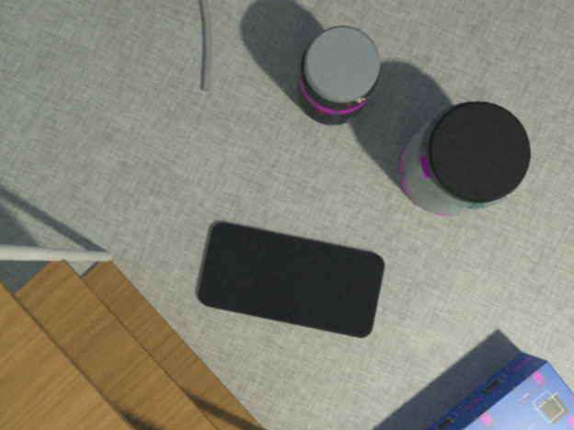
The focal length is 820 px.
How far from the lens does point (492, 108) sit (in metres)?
0.63

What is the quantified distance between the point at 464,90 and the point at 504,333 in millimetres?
224

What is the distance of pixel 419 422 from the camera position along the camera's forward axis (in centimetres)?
74.1

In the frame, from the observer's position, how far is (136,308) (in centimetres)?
73.6

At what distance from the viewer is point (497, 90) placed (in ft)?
2.50

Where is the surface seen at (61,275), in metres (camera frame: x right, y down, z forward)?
(-0.157, 0.042, 0.569)

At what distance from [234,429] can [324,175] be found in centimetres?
24.2

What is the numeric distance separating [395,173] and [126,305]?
271 mm

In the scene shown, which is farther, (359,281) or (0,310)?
(359,281)

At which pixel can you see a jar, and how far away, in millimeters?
(338, 74), 645 millimeters

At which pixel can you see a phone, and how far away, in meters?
[292,280], 0.738 meters

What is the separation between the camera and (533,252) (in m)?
0.75

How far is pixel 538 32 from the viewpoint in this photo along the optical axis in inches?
30.10

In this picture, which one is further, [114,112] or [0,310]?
[114,112]

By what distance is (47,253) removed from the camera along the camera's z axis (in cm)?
52.6

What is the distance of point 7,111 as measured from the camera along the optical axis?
75.0 centimetres

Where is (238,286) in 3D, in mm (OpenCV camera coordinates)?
(-43, 64, 737)
